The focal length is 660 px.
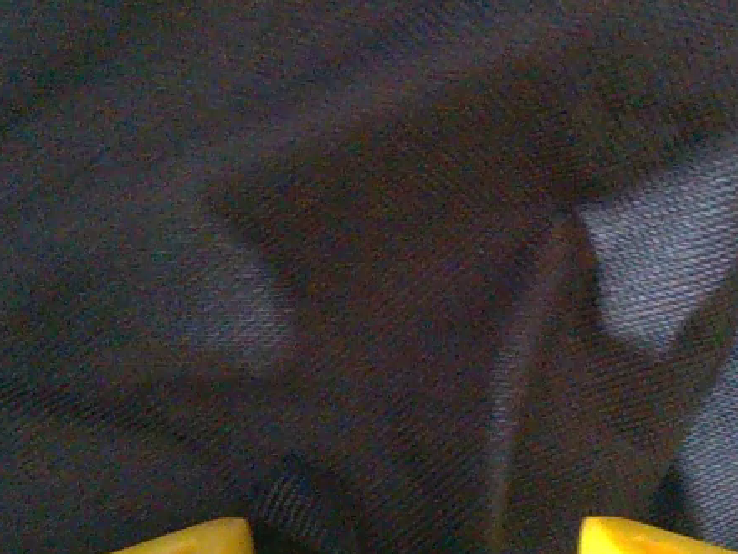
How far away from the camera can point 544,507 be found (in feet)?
0.33

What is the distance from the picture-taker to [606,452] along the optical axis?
0.10m

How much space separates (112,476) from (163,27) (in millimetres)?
60

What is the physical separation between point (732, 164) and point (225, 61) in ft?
0.25

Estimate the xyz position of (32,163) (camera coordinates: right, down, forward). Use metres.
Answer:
(-0.044, -0.015, 0.089)

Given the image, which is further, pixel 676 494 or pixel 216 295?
pixel 676 494

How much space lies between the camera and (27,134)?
0.09m

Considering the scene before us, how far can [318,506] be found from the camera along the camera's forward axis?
0.09 metres

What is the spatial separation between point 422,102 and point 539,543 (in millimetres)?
70

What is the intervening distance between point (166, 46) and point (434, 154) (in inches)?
1.52

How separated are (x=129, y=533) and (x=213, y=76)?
0.06 meters

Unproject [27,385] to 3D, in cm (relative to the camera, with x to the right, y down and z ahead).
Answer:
(-4.5, 1.4, 8.8)

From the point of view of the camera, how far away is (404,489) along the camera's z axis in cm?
9.5

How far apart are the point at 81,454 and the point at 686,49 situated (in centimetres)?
10.2

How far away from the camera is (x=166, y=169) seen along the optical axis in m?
0.09

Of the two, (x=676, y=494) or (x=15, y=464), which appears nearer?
(x=15, y=464)

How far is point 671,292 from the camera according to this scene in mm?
98

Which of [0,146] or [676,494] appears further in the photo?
[676,494]

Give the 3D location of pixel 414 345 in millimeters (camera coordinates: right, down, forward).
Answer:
(7, 10, 96)

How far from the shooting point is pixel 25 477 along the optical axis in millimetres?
88

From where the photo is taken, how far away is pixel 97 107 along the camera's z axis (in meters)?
0.09
